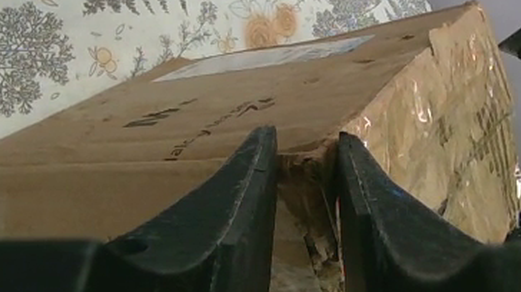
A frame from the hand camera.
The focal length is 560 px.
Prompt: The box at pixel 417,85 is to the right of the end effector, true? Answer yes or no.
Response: Yes

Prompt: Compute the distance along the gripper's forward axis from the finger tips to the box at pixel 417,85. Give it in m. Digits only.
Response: 0.038

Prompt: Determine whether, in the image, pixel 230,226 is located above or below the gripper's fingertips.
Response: Below

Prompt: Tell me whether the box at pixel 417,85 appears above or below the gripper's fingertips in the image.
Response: Above

